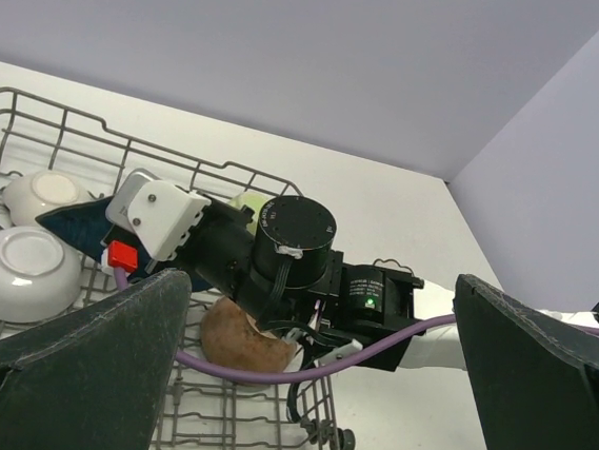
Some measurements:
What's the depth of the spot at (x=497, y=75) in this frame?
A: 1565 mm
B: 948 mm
B: 948 mm
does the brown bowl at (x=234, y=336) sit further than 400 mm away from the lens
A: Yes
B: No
A: Yes
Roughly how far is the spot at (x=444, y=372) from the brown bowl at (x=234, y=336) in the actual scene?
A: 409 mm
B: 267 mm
A: 409 mm
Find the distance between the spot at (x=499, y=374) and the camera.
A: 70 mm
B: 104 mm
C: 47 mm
B: 104 mm
